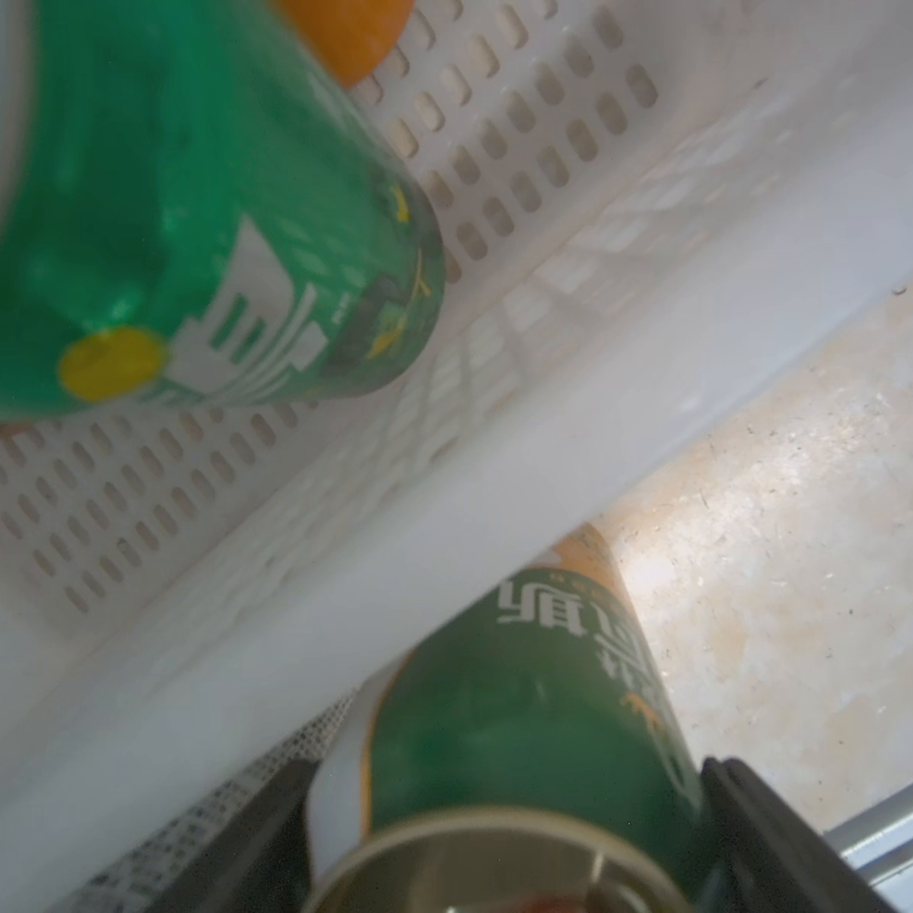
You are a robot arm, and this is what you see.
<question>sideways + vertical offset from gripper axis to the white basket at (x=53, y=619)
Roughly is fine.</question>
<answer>16cm to the left; 4cm down.</answer>
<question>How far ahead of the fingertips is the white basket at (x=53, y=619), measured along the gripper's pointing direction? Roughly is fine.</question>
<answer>8cm.</answer>
